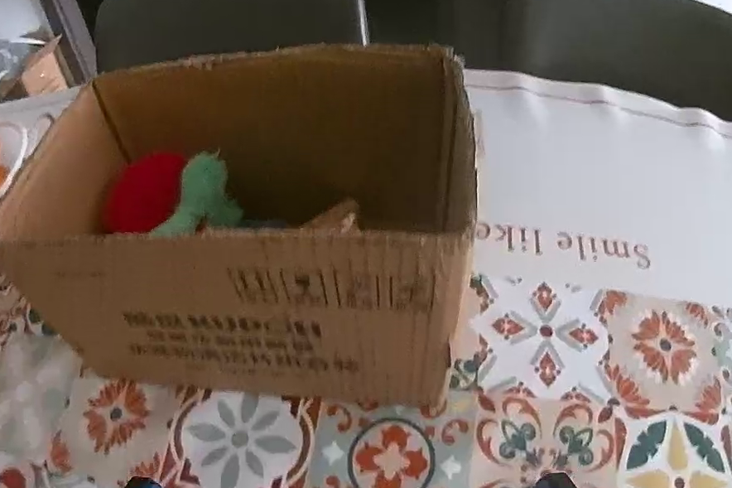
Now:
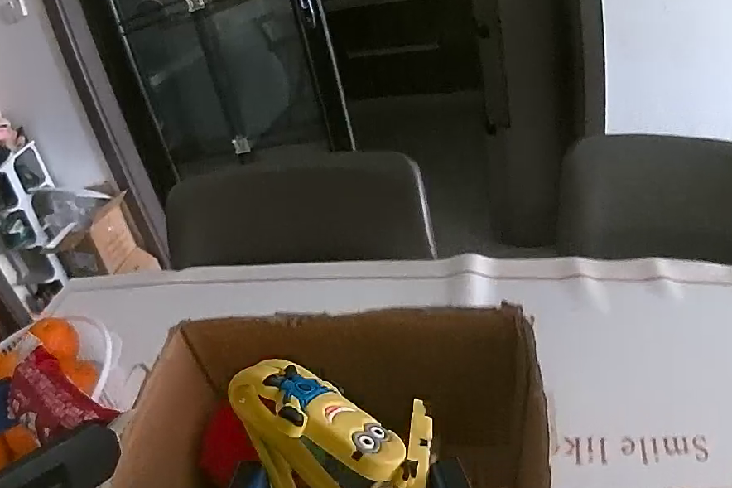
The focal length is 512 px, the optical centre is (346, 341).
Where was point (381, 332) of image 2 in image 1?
[300, 73]
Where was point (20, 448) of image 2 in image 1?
out of view
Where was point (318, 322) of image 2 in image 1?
[235, 63]
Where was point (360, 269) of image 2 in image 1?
hidden
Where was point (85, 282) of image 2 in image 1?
[11, 107]
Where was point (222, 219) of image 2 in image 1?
[153, 28]
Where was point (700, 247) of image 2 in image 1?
[649, 89]
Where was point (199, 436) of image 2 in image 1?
[104, 198]
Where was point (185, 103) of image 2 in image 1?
out of view
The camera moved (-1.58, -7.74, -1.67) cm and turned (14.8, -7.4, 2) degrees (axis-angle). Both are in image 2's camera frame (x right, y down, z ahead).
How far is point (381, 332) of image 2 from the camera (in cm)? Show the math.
In image 1: (300, 73)
Lens distortion: too large to triangulate
Depth ≈ 32.0 cm
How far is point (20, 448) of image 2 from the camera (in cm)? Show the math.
In image 1: out of view, so can't triangulate
Depth ≈ 38.2 cm
